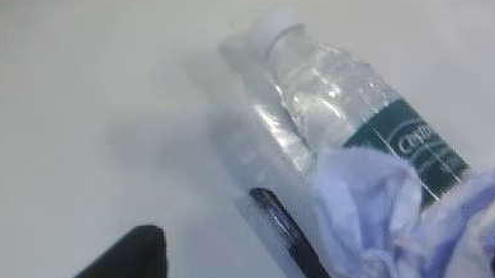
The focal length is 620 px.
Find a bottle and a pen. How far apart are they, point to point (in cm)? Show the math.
Bottle: at (339, 102), depth ≈ 35.3 cm
Pen: at (288, 231), depth ≈ 34.0 cm
Offset in the image plane ≈ 7.6 cm
Depth offset = 35.3 - 34.0 = 1.3 cm
Distance = sqrt(offset in the image plane^2 + depth offset^2) = sqrt(7.6^2 + 1.3^2) = 7.7 cm
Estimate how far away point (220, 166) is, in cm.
35.6
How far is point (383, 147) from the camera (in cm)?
33.0
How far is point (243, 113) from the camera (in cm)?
38.1
